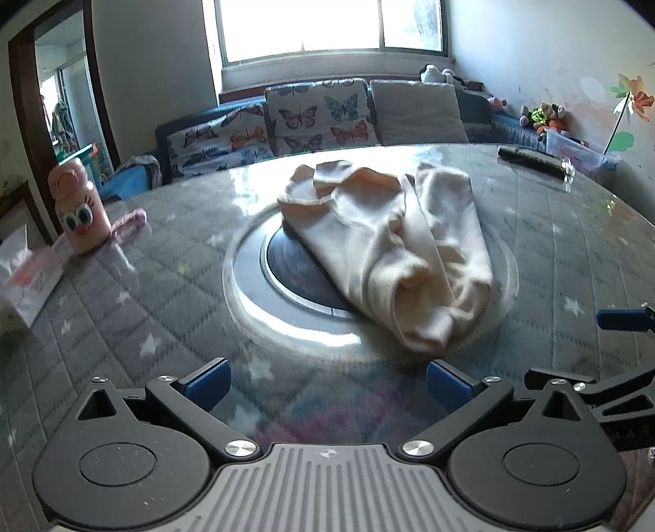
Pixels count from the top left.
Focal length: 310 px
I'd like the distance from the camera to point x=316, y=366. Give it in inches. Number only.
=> 8.3
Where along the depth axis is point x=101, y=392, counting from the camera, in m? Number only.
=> 0.072
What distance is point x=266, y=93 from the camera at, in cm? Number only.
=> 151.1
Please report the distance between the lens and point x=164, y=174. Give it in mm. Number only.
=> 1527
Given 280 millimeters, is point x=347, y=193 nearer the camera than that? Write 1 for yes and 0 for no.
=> 0
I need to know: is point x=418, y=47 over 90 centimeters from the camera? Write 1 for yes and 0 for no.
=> 1
